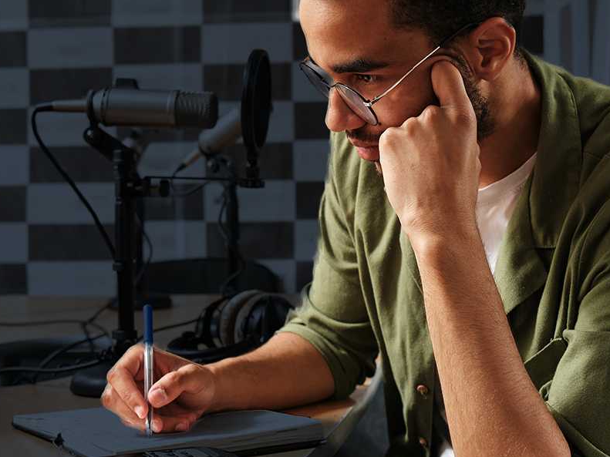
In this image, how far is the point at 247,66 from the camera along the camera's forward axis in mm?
1385

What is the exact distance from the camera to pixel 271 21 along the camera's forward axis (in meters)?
2.88

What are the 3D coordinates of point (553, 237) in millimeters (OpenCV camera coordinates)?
(265, 10, 915)

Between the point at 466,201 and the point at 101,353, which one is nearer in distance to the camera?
the point at 466,201

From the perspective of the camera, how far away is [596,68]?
2489mm

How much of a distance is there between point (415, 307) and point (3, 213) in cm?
246

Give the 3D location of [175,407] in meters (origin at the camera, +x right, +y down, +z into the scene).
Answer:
(-0.14, 0.20, 0.98)

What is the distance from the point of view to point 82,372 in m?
1.23

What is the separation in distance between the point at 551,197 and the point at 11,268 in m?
2.70

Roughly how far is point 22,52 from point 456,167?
256cm

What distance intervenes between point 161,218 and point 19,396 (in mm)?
1817

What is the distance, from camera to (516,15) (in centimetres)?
99

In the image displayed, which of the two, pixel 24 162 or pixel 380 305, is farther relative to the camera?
pixel 24 162

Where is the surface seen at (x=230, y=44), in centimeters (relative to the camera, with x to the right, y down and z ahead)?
(-24, -61, 293)

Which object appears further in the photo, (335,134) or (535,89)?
(335,134)

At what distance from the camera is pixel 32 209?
3.21 meters

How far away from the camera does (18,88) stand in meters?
3.11

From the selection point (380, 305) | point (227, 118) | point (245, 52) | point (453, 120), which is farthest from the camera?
point (245, 52)

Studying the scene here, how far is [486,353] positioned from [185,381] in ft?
1.17

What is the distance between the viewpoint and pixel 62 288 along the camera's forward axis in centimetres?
318

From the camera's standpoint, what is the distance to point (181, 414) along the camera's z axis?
97cm

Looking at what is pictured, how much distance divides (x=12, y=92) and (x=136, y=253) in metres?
1.43

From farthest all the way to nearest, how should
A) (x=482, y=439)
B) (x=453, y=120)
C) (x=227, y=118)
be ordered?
(x=227, y=118), (x=453, y=120), (x=482, y=439)
